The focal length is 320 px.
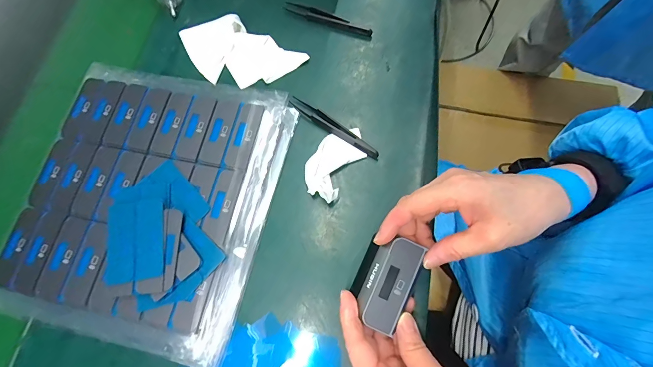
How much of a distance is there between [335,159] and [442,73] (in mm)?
715

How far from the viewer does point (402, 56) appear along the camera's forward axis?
377 millimetres

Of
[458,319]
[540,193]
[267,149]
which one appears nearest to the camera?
[540,193]

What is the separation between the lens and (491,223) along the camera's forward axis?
0.757 ft

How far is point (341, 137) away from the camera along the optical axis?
1.108 ft

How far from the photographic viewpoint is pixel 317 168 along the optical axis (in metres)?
0.31

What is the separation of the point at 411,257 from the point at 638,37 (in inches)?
18.40

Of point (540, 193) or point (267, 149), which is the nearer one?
point (540, 193)

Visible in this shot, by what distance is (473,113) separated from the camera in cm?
80.1

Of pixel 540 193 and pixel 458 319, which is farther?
pixel 458 319

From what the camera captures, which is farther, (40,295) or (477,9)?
(477,9)

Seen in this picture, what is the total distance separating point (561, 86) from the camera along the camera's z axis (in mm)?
819

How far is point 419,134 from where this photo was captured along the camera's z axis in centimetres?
34.0

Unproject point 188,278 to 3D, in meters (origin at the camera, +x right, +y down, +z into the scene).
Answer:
(-0.121, 0.084, 0.284)

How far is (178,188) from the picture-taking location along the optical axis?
1.020 feet

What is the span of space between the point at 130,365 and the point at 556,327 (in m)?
0.33

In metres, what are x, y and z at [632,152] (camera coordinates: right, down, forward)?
(0.228, -0.023, 0.240)

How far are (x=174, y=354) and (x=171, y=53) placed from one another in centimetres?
32.6

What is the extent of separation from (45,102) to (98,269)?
0.23 m

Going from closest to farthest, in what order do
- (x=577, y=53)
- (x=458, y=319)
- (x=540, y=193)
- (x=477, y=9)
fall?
(x=540, y=193), (x=458, y=319), (x=577, y=53), (x=477, y=9)

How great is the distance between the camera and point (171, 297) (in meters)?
0.28

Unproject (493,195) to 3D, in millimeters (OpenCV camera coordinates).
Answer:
(119, 8, 230)

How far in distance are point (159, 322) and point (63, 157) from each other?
201mm
